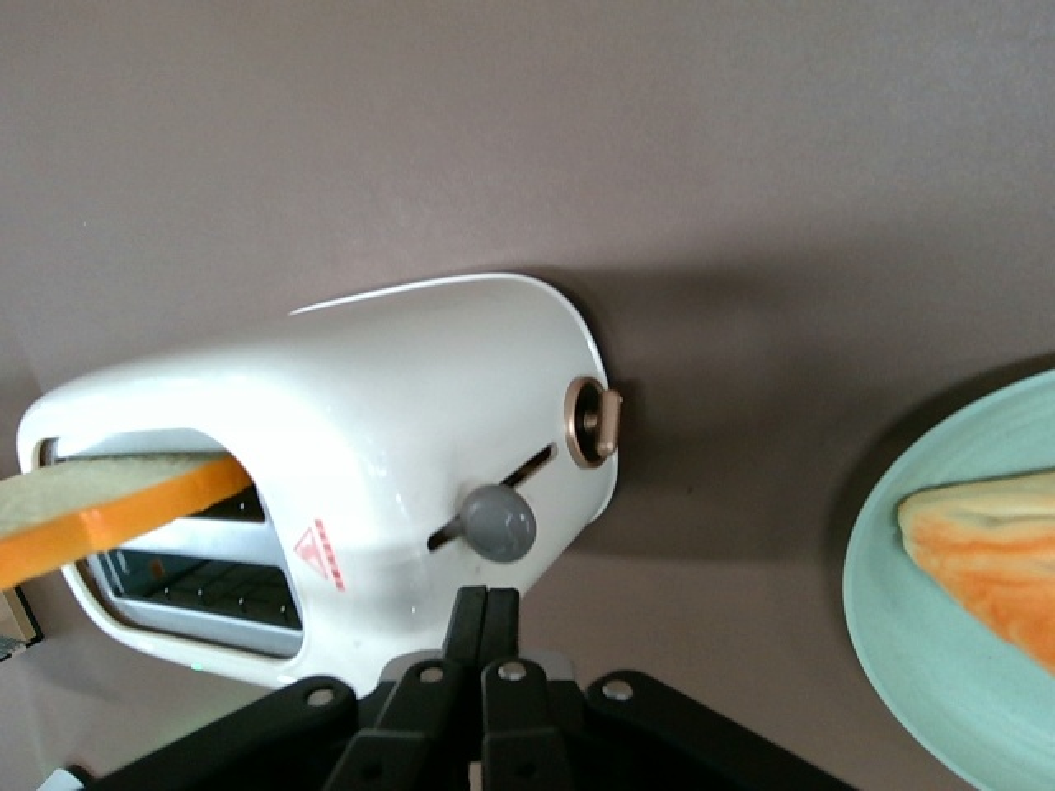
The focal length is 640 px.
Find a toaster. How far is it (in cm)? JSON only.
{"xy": [422, 429], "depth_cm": 19.1}
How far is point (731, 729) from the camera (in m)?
0.093
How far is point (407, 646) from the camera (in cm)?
19.0
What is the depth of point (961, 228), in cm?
22.5
